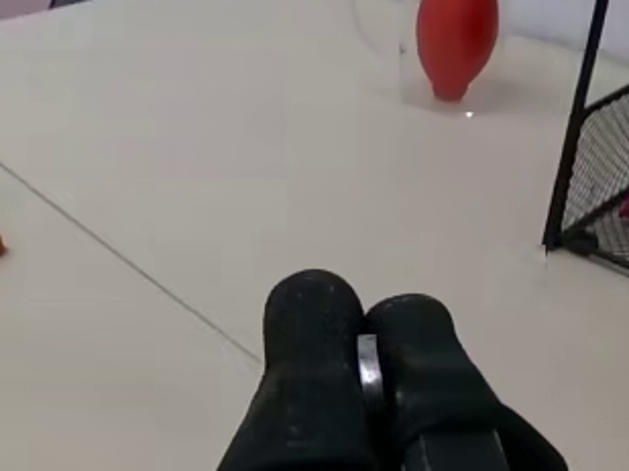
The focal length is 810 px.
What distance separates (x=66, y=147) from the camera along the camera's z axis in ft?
1.437

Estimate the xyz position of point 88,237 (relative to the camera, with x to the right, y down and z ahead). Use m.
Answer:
(-0.104, 0.001, 0.364)

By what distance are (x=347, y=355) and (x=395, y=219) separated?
0.309 m

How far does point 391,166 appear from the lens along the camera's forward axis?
0.430 m

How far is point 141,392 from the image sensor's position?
279 millimetres

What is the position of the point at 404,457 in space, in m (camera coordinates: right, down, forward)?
(0.008, 0.020, 0.072)

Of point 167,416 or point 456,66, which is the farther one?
point 456,66

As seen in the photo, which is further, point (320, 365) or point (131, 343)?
point (131, 343)

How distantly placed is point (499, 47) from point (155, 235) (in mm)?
248

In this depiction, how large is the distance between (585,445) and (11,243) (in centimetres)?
25.3

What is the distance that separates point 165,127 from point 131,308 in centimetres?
17.1

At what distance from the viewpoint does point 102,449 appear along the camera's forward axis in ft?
0.836

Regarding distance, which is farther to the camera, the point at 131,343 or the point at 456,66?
the point at 456,66

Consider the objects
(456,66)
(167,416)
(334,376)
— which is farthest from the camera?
(456,66)

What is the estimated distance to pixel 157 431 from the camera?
0.263m

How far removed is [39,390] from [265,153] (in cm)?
20.1

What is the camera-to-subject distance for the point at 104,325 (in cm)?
31.0

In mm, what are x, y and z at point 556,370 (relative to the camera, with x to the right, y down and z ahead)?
(88, 49, 296)

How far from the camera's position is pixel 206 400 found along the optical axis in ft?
0.907

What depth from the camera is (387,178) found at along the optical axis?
41.7 centimetres

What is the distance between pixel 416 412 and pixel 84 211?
334 mm

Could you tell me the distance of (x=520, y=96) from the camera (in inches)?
20.20

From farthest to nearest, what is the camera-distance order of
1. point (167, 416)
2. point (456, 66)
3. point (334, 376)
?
point (456, 66) > point (167, 416) > point (334, 376)
